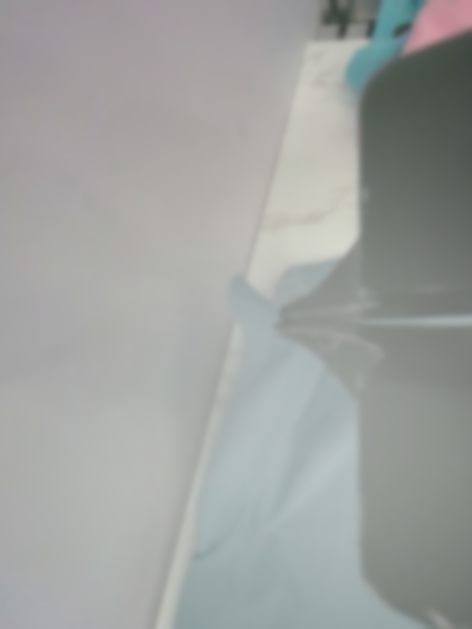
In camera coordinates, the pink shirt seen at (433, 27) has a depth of 27 cm.
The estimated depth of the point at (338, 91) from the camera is 36 cm.
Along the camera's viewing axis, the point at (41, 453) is 17 cm out.
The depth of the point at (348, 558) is 28 cm.
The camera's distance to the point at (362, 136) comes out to 3 cm.
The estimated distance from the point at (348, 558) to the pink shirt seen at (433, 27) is 39 cm.
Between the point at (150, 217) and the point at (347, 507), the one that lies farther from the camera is the point at (347, 507).
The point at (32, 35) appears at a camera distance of 13 cm.
